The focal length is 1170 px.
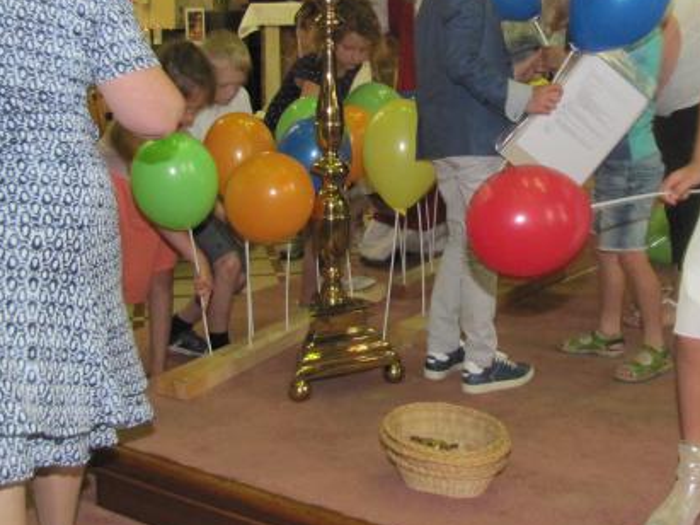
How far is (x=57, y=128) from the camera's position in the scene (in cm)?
193

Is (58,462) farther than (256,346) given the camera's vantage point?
No

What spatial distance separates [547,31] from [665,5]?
105 cm

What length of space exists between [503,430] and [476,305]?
2.08 feet

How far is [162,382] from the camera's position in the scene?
3.46 m

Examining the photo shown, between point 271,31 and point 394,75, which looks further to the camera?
point 271,31

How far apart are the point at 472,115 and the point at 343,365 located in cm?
83

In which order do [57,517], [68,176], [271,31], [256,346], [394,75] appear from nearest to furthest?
[68,176]
[57,517]
[256,346]
[394,75]
[271,31]

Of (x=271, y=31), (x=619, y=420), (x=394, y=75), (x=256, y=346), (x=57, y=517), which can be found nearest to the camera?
(x=57, y=517)

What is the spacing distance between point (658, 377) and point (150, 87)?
208 cm

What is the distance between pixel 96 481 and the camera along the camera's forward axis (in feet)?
10.0

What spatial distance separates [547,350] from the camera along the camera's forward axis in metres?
3.82

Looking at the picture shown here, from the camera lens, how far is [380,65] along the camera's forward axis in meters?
4.65

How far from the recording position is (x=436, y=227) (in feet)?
17.0

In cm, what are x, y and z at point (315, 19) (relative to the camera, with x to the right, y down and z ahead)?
(-10, -72, 343)

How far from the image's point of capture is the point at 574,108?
277cm

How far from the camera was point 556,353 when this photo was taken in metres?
3.78

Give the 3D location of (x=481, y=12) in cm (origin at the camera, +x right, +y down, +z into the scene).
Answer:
(35, -66, 303)

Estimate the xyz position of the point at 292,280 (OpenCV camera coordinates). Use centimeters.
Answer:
(-25, 8, 509)

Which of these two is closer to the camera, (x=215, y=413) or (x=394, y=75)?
(x=215, y=413)

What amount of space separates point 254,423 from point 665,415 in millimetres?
1119

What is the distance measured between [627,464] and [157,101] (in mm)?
1535

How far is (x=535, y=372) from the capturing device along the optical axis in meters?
3.58
